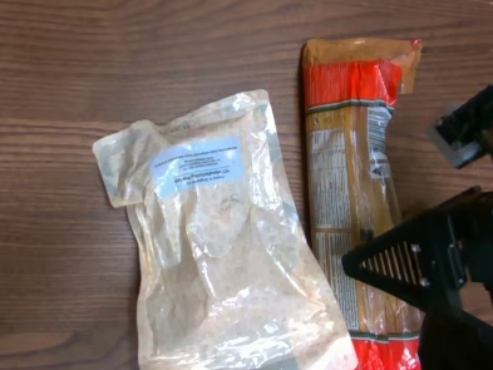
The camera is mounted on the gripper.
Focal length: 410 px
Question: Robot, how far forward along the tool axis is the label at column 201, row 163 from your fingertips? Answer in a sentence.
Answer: It's 210 mm.

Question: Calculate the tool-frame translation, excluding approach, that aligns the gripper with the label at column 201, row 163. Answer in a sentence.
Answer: The gripper should go 2 mm to the right and 52 mm down.

